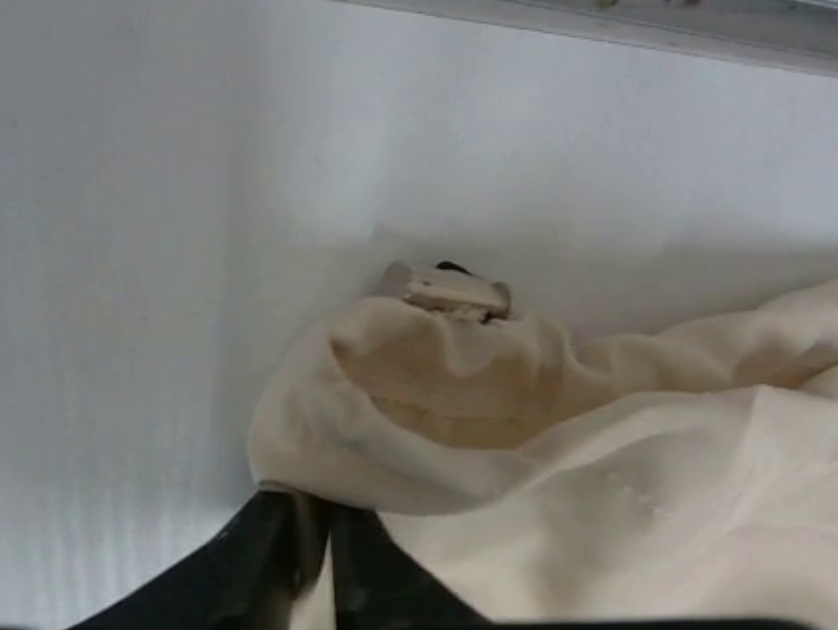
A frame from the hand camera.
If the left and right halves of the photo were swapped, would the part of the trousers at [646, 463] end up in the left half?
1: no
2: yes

2

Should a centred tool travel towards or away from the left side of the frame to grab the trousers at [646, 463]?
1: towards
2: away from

2

